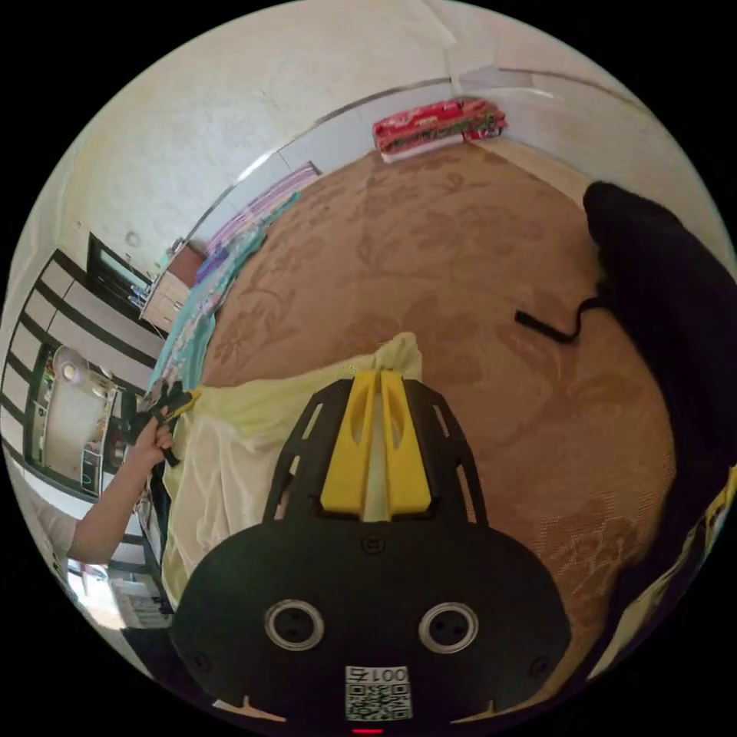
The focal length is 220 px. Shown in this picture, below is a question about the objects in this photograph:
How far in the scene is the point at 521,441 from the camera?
16.6cm

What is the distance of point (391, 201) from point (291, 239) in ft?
1.331

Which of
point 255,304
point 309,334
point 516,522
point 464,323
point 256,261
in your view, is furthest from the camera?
point 256,261

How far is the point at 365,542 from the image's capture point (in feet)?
0.148

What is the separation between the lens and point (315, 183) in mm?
1083

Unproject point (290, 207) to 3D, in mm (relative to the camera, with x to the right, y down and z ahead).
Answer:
(-481, -992, 1002)

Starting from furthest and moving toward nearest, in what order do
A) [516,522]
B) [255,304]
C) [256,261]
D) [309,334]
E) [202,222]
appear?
[202,222]
[256,261]
[255,304]
[309,334]
[516,522]

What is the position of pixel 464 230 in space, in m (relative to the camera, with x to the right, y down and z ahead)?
(0.160, -0.248, 0.303)

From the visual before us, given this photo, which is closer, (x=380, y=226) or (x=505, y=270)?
(x=505, y=270)

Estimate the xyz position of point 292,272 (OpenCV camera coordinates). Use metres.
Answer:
(-0.208, -0.272, 0.513)

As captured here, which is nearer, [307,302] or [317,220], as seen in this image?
[307,302]

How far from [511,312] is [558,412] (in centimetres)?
12.5

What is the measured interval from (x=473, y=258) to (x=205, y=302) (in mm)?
1165

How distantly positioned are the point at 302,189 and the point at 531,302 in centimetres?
171.5

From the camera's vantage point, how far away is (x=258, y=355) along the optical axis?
0.420m

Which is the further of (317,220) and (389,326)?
(317,220)

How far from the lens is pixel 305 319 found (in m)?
0.387

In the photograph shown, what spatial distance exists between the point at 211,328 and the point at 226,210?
5.136ft

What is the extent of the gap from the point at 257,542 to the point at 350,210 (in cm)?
73.9

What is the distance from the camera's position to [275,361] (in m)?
0.379

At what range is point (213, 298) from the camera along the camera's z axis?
0.787 meters

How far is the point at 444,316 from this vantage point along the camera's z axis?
257 millimetres

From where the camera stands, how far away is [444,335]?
0.246m
